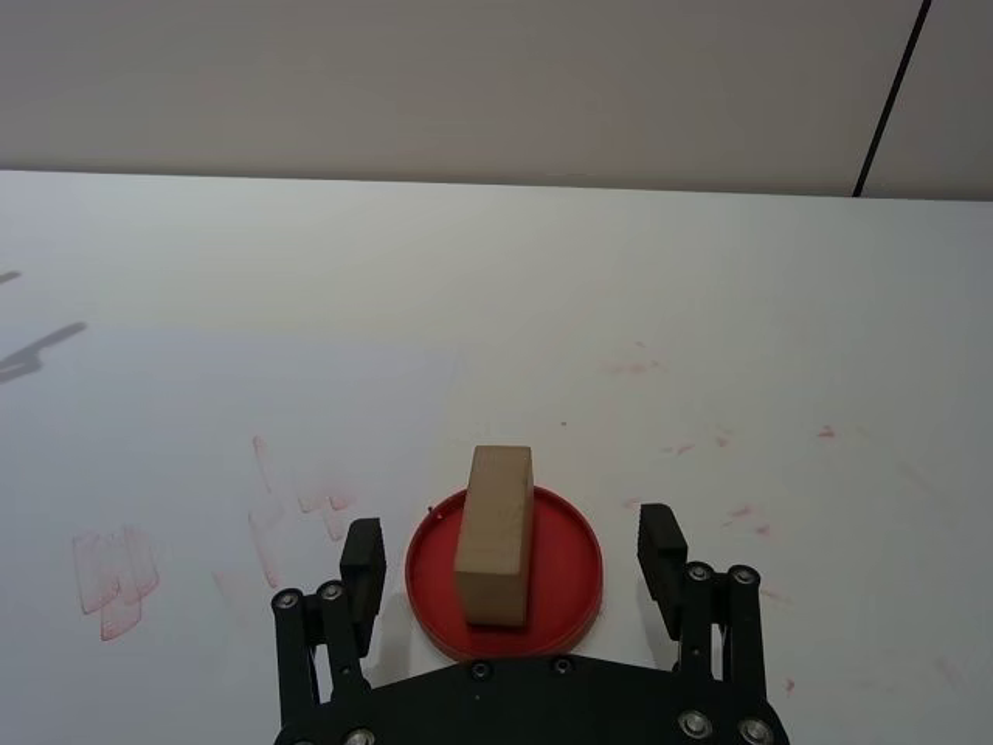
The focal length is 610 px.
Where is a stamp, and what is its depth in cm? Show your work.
Pixel: (494, 533)
Endpoints: (488, 625), (500, 445)
Apparent span = sqrt((500 - 488)**2 + (625 - 445)**2) = 180 px
True span ~ 5.7 cm
Depth = focal length * true span / apparent span = 610 * 5.7 / 180 = 19.3 cm
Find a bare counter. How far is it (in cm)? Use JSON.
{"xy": [697, 278], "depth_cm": 34.6}
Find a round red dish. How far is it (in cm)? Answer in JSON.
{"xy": [427, 565], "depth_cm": 21.0}
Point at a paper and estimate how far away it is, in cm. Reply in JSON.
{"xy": [200, 433], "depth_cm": 26.9}
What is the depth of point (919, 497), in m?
0.239
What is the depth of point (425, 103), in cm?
40.9
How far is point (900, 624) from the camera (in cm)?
20.2
